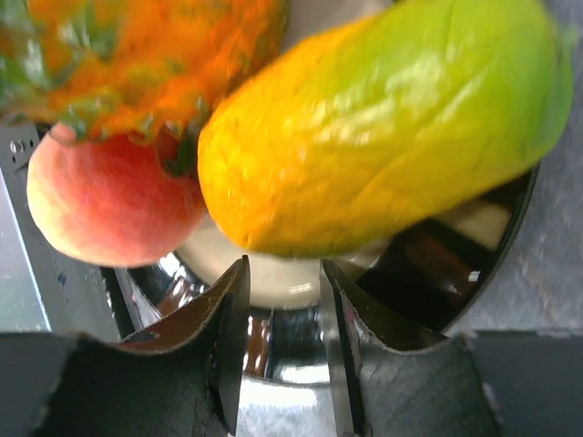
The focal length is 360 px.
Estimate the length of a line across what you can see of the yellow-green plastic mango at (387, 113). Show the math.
True span ≈ 4.8 cm
Endpoints: (352, 24), (428, 216)
Apparent span = √((428 − 352)² + (216 − 24)²) = 206 px
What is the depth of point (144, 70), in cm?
9.1
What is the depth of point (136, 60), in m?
0.088
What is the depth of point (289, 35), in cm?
14.4
